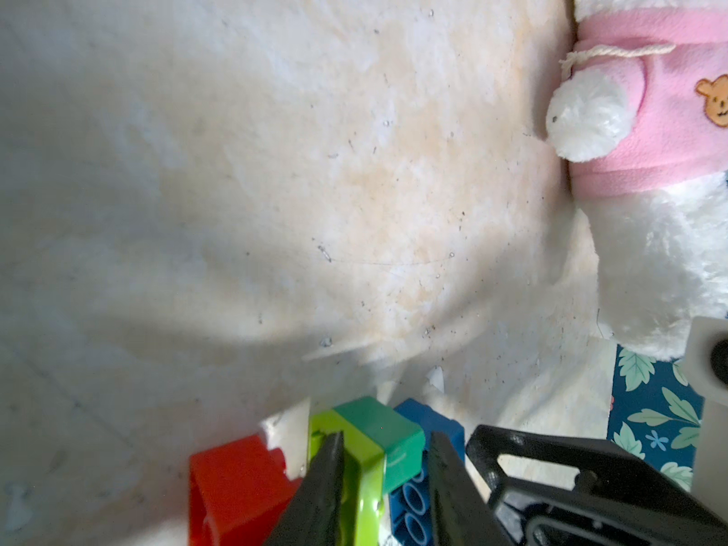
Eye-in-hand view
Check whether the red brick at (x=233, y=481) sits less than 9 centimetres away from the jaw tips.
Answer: yes
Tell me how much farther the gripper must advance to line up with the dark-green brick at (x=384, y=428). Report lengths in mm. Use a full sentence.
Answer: The axial distance from the jaws to the dark-green brick at (x=384, y=428) is 10 millimetres.
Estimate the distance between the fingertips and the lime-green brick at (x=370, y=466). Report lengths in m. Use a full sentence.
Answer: Distance from the claw tips to the lime-green brick at (x=370, y=466) is estimated at 0.008 metres.
